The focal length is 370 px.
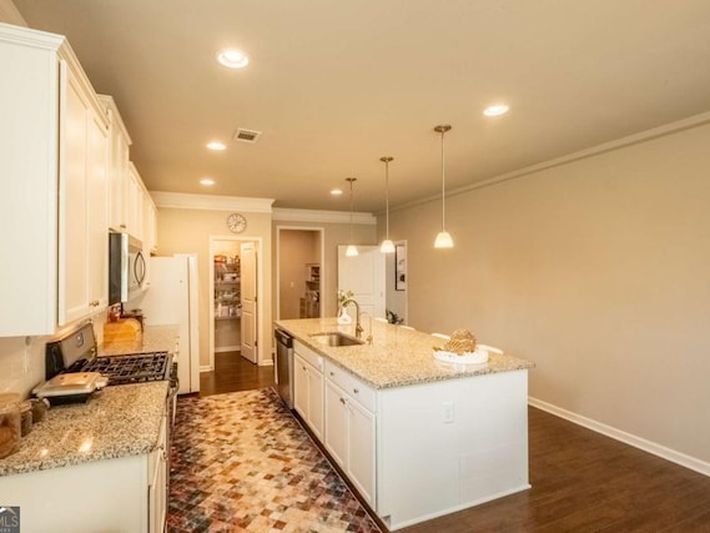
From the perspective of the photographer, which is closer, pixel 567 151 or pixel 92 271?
pixel 92 271

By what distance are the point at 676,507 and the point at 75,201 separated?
3.70m

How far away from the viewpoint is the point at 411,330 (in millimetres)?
3814

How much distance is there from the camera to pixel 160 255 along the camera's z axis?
17.0ft

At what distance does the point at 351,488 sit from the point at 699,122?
3577 millimetres

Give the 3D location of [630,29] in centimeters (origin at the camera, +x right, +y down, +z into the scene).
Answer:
(127, -110, 176)

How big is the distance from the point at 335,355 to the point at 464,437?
99 centimetres

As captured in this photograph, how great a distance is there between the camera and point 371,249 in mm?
6891

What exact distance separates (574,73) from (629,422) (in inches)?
112

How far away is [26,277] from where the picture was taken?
3.85 ft

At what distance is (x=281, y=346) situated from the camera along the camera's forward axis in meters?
3.92

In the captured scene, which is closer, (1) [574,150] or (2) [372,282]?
(1) [574,150]

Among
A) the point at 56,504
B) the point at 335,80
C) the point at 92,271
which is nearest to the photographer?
the point at 56,504

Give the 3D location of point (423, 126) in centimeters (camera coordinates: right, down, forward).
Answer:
(52, -107, 287)

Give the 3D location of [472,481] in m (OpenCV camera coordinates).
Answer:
(0.73, 1.35, 2.35)

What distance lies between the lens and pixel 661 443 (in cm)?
303

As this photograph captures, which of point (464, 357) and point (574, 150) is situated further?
point (574, 150)

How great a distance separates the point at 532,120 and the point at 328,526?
3.05 metres

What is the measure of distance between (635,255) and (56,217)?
3901mm

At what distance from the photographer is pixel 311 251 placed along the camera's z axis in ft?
26.6

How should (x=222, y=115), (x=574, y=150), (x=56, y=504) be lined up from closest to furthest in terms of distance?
(x=56, y=504) < (x=222, y=115) < (x=574, y=150)

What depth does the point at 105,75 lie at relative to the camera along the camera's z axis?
203 cm

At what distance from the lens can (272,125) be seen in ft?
9.13
